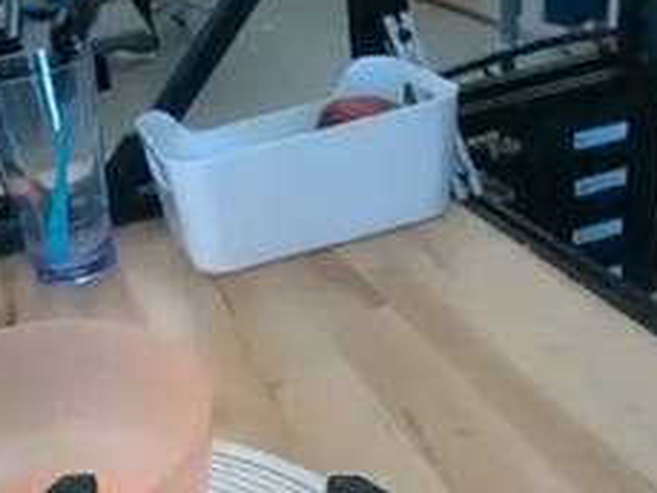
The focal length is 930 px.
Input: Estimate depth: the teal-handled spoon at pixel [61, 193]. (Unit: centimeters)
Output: Somewhere near 61.1 cm.
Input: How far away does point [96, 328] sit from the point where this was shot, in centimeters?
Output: 41.4 cm or so.
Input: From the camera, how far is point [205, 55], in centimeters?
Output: Estimated at 70.4 cm.
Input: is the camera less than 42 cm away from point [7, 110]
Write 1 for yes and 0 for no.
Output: 0
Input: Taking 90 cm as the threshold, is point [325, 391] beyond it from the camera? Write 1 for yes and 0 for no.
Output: 0
